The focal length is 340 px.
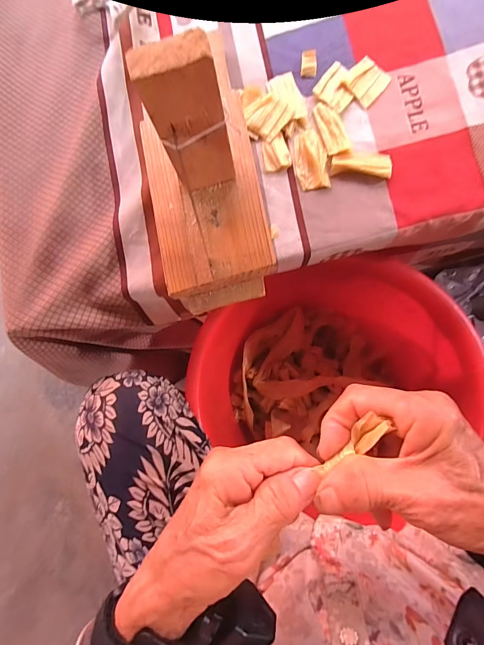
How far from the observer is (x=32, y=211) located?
1.040 ft

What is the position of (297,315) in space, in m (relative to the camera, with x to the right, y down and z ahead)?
(0.087, -0.012, 0.534)

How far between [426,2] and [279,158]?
20.3cm

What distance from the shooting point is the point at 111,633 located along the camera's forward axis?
177mm

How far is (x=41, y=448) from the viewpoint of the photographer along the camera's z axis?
0.68 m

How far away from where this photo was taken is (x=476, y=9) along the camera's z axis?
31.1 centimetres

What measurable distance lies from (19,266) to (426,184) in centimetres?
36.4

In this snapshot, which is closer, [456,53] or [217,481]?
[217,481]

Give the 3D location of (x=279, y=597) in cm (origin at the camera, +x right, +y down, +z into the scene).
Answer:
(2.9, 21.2, 26.3)

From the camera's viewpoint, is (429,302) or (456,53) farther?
(429,302)

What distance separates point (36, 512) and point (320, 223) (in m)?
0.77

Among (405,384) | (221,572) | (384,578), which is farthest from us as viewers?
(405,384)

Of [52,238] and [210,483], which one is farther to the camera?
[52,238]

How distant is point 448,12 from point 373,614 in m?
0.50

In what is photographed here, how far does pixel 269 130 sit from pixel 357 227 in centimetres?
12.3

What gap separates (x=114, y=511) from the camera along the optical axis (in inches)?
11.47

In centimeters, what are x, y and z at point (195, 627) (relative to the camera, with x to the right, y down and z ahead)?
(-2.7, 17.6, 19.6)

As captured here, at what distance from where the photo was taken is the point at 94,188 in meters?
0.33

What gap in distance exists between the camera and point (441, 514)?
0.511ft

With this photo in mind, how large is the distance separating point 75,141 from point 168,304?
17.6 cm

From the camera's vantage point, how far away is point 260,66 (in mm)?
329

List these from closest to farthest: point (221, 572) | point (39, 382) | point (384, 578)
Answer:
point (221, 572) → point (384, 578) → point (39, 382)

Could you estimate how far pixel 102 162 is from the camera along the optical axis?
1.085ft
